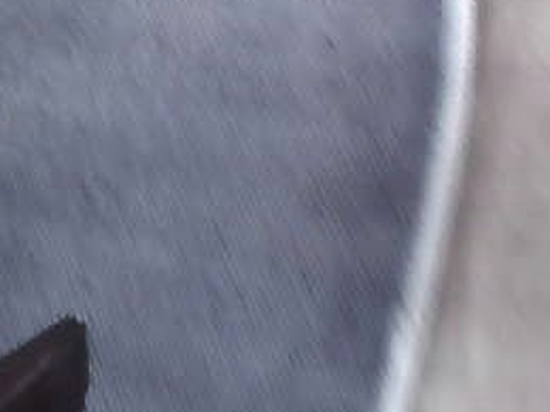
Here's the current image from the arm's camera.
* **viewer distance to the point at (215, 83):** 24.3 centimeters
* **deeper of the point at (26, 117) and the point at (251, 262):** the point at (26, 117)
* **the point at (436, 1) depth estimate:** 22.2 centimeters
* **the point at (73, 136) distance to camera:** 25.7 centimeters
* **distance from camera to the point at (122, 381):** 23.9 centimeters
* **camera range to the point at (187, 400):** 23.1 centimeters
